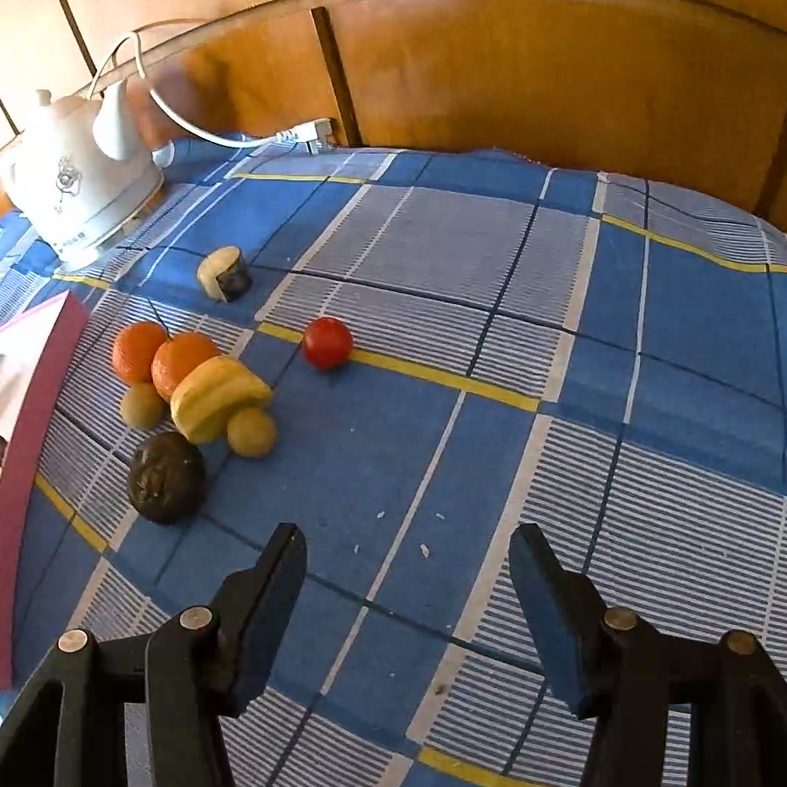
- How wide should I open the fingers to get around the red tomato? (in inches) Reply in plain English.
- The real width of the red tomato is roughly 1.0 inches.
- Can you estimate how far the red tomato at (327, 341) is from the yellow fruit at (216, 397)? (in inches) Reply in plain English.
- Measured in 3D, the distance from the yellow fruit at (216, 397) to the red tomato is 2.4 inches.
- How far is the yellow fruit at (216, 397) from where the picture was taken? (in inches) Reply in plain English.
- Looking through the camera, the yellow fruit at (216, 397) is about 7.4 inches away.
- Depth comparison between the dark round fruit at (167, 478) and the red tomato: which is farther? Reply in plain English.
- Checking the dark round fruit at (167, 478) against the red tomato, the farther from the camera turns out to be the red tomato.
